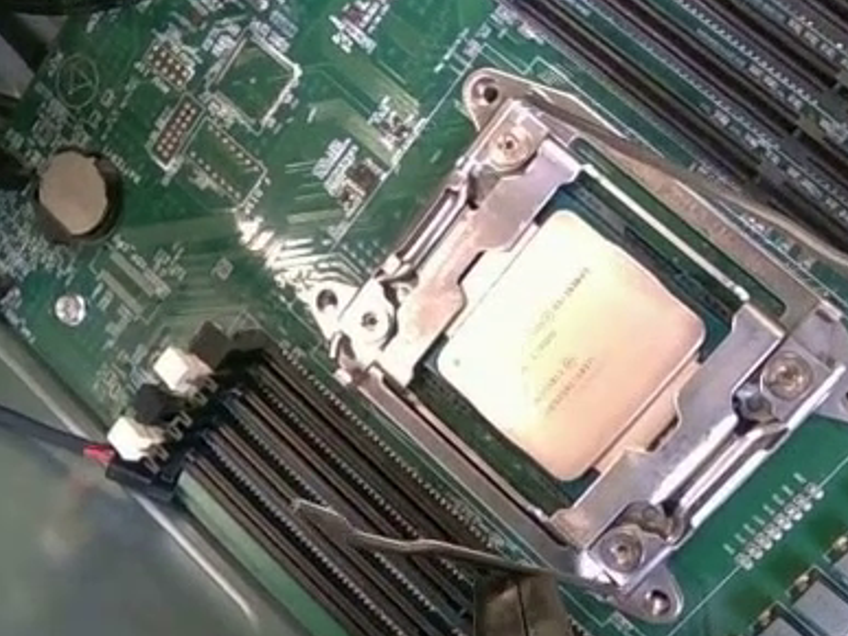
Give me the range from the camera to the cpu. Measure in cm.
16.8 cm.

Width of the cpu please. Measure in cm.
4.2 cm.

